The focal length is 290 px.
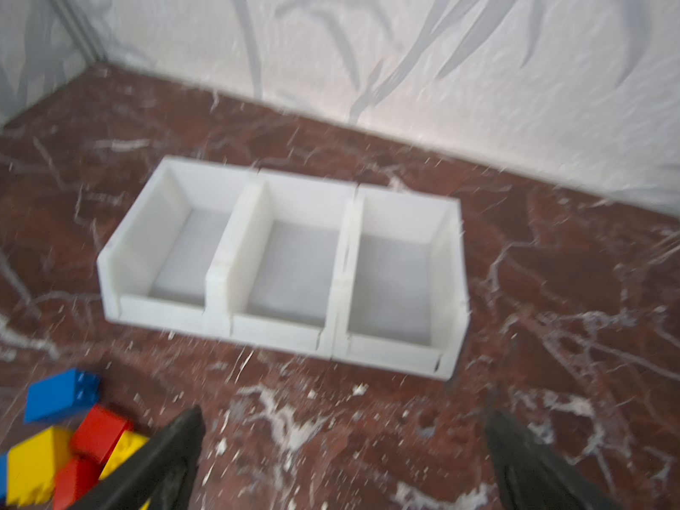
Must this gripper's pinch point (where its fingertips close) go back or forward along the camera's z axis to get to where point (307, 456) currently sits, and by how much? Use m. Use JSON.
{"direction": "forward", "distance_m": 0.181}

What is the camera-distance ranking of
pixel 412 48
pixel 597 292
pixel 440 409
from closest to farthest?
pixel 440 409
pixel 597 292
pixel 412 48

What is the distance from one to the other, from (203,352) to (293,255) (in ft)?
0.486

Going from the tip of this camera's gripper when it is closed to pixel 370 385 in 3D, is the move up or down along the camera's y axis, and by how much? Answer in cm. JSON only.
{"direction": "down", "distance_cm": 8.0}

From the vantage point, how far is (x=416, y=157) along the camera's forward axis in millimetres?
493

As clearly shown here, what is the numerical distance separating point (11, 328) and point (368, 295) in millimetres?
409

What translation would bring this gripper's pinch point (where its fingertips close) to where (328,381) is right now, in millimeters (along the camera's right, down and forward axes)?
(-12, 76, 214)

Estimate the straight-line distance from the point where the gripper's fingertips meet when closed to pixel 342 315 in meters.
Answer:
0.181

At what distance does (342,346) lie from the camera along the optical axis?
28.5 cm

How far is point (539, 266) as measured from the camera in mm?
390

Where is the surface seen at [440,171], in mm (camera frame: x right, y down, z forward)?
(167, -130, 478)

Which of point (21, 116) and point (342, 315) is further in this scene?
point (21, 116)

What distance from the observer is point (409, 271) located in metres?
0.375

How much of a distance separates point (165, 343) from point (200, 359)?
0.046 metres

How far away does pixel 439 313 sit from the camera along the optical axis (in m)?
0.320

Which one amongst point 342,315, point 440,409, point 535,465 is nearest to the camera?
point 535,465

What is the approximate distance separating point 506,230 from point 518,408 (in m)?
0.226

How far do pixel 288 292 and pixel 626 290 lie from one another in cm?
44.2

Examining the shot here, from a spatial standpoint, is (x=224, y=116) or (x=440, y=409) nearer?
(x=440, y=409)

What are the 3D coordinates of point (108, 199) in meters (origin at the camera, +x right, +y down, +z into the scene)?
(-0.340, -0.076, 0.424)

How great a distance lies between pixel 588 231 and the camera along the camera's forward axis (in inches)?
16.76

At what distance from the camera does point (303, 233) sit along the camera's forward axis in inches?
15.70

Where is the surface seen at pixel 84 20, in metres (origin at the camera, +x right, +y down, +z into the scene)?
(-0.520, -0.449, 0.591)

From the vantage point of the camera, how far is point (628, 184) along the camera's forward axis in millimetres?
481

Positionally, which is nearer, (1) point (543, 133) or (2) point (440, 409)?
(2) point (440, 409)

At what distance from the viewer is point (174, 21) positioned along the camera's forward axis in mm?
538

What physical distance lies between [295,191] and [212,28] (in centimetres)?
39.5
